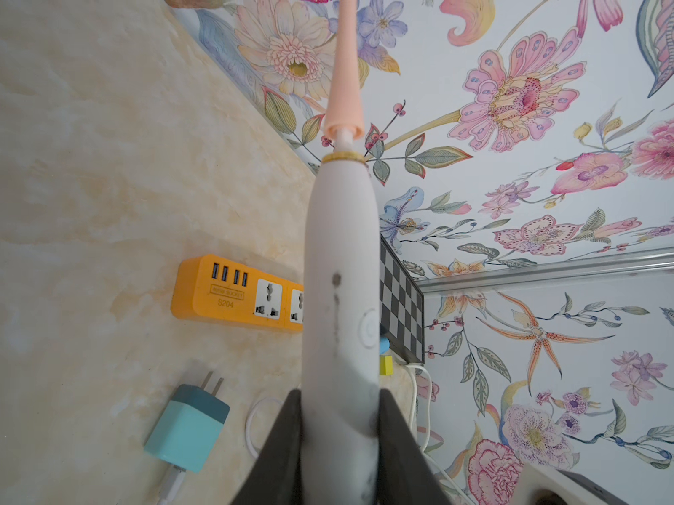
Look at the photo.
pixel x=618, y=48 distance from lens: 28.7 cm
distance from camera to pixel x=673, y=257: 56.6 cm
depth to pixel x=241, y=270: 26.3 cm
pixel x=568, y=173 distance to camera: 43.6 cm
